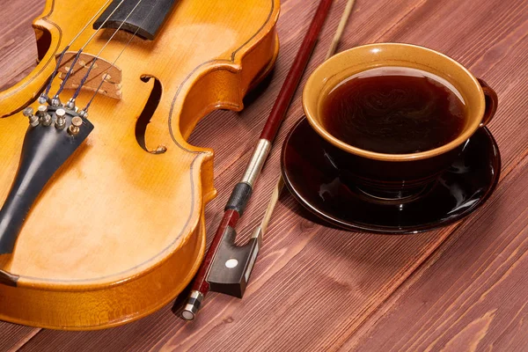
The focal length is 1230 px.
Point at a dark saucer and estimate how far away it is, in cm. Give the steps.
Location: (381, 213)
Edges: (284, 179), (492, 192)
Span in the image = √((492 - 284)² + (192 - 179)²) = 208 px
Physical span ≈ 12.8 cm
Depth = focal length × physical span / span in the image = 1230 × 12.8 / 208 = 75.7 cm
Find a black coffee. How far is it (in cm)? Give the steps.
Location: (394, 111)
Edges: (322, 109), (465, 111)
Span in the image = √((465 - 322)² + (111 - 109)²) = 143 px
Physical span ≈ 8.8 cm
Depth = focal length × physical span / span in the image = 1230 × 8.8 / 143 = 75.7 cm
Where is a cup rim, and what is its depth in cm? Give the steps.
Location: (391, 156)
Edges: (303, 105), (480, 121)
Span in the image = √((480 - 303)² + (121 - 105)²) = 178 px
Physical span ≈ 10.4 cm
Depth = focal length × physical span / span in the image = 1230 × 10.4 / 178 = 71.9 cm
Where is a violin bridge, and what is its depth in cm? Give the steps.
Location: (94, 74)
Edges: (57, 59), (121, 85)
Span in the image = √((121 - 57)² + (85 - 59)²) = 69 px
Physical span ≈ 4.3 cm
Depth = focal length × physical span / span in the image = 1230 × 4.3 / 69 = 76.7 cm
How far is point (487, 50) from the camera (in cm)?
88.0
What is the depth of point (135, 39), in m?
0.815
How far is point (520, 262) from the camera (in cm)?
74.7
